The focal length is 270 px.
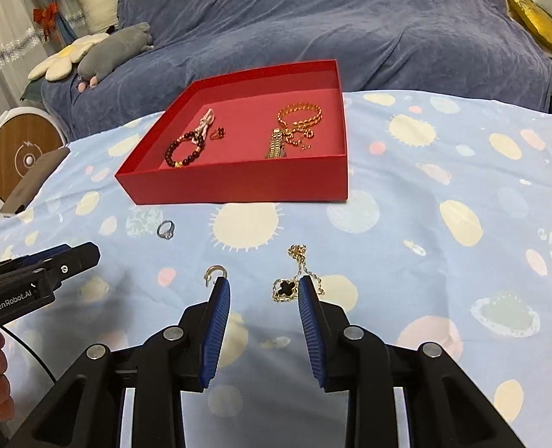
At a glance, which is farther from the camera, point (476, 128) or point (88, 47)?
point (88, 47)

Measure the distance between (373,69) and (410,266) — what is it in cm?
69.9

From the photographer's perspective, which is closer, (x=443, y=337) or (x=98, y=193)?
(x=443, y=337)

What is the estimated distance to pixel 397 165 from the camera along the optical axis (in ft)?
0.795

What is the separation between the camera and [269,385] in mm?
146

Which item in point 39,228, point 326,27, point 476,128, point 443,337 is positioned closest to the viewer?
point 443,337

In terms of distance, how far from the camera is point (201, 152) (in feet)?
1.054

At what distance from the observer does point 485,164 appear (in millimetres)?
222

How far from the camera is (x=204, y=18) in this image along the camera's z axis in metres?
0.928

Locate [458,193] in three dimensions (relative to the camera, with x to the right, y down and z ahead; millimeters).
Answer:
(174, -27, 207)

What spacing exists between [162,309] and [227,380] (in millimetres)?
80

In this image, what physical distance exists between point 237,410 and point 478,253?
0.697 ft

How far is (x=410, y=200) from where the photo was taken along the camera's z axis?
0.704ft

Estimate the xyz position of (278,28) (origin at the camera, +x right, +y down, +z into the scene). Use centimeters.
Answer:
(1.7, -66.1, 72.0)

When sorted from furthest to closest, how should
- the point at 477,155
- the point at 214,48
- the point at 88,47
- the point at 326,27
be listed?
the point at 88,47 → the point at 214,48 → the point at 326,27 → the point at 477,155

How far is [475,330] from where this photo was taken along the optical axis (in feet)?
0.442

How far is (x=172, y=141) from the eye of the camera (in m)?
0.346

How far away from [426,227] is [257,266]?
14.2 cm

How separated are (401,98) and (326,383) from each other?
0.392m

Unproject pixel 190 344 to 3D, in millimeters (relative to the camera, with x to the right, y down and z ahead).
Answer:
(-26, 38, 74)

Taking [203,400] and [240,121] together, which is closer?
[203,400]

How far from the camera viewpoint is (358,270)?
0.615 feet

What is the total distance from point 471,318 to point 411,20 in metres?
0.984
